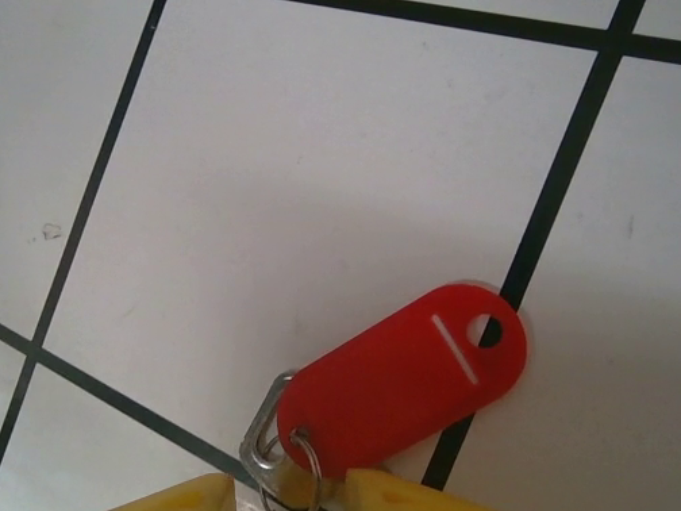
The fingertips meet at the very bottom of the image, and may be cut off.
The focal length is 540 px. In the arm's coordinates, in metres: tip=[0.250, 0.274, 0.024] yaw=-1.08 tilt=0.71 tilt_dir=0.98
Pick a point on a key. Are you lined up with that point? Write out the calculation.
Key: at (407, 379)
Going straight down, the gripper lands at: (309, 489)
Gap right in the picture: about 0.020 m
Gap up in the picture: about 0.020 m
Picture right, in the arm's axes = (cos(yaw), sin(yaw)) = (cos(-1.08), sin(-1.08)) = (0.471, -0.882)
Picture up, in the arm's axes = (-sin(yaw), cos(yaw)) = (0.882, 0.471)
Move = gap right * picture right + gap up * picture up = 0.020 * (0.471, -0.882) + 0.020 * (0.882, 0.471) = (0.027, -0.008) m
Goal = tip + move = (0.250, 0.274) + (0.027, -0.008) = (0.277, 0.266) m
Distance to move = sqrt(0.027^2 + (-0.008)^2) = 0.028 m
Lined up (within 0.02 m)? 0.028 >= 0.02, so no
